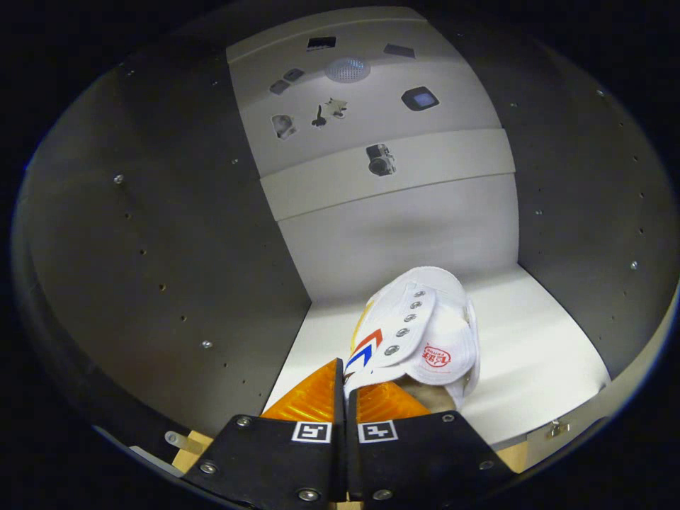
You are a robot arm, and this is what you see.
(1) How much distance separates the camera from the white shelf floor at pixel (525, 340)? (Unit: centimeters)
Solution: about 18.0 cm
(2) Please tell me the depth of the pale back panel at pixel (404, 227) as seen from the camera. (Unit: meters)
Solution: about 0.307 m
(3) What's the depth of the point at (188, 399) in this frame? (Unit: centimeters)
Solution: about 12.4 cm
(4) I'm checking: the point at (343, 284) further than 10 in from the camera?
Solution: yes
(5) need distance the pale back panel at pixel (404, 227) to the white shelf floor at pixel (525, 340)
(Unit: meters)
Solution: about 0.231 m
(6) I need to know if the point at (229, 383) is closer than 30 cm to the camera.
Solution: yes
